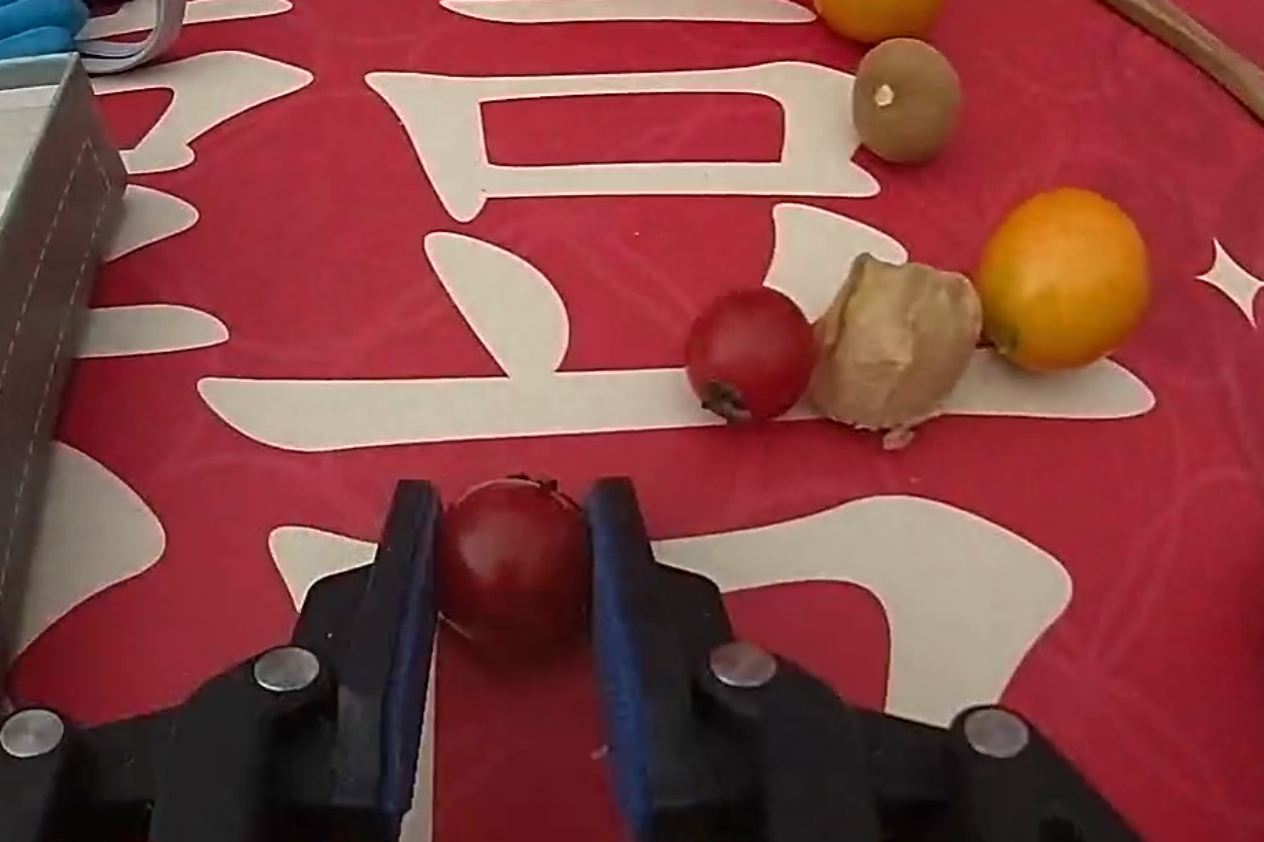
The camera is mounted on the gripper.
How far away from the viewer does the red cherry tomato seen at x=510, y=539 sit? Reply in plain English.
The camera is 106 mm from the red cherry tomato seen at x=510, y=539.
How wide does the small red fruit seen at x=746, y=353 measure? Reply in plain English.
That'd be about 22 mm.
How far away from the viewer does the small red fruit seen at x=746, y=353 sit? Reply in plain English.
Around 128 mm.
